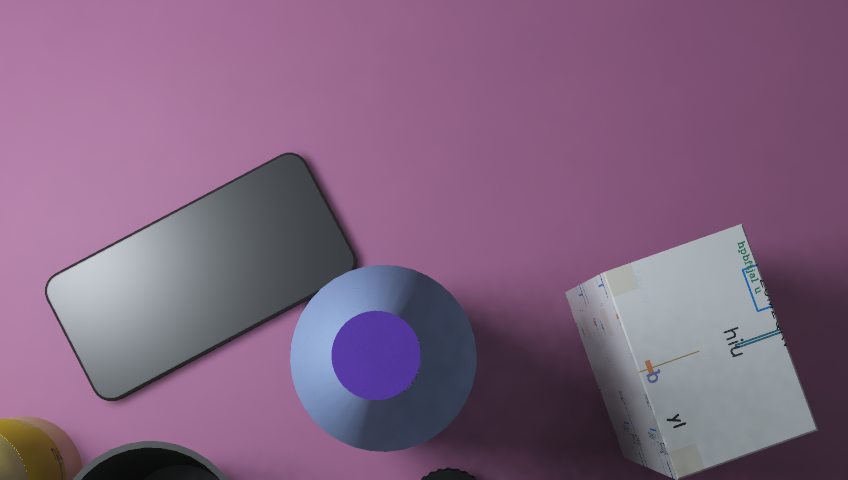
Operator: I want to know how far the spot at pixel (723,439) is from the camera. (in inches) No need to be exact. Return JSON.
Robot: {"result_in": 26}
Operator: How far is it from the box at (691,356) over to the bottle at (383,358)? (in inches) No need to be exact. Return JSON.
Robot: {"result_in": 7}
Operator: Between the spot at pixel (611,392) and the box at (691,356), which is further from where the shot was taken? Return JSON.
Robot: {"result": "spot at pixel (611,392)"}
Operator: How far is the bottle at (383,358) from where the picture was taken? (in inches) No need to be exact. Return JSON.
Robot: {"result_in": 21}
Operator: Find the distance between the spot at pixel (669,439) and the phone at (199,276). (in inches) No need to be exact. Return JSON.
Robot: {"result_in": 11}
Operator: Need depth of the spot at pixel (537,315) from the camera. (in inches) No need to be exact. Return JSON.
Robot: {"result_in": 33}
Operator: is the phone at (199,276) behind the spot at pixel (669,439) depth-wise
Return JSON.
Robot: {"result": true}
